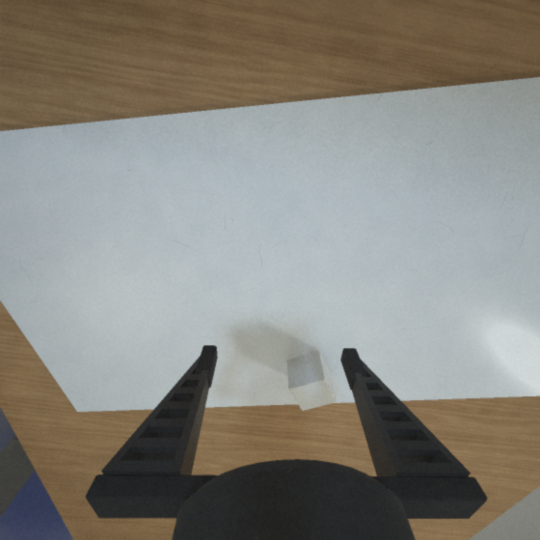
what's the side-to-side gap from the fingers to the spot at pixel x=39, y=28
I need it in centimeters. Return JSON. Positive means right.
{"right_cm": -13}
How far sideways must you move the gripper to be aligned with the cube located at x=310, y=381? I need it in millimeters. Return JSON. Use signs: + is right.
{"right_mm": 29}
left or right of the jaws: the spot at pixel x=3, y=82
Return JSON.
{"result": "left"}
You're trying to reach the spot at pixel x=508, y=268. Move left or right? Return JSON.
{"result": "right"}
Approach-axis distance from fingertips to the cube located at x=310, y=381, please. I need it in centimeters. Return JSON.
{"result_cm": 5}
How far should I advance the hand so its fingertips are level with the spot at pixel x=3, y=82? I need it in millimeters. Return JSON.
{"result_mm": 89}
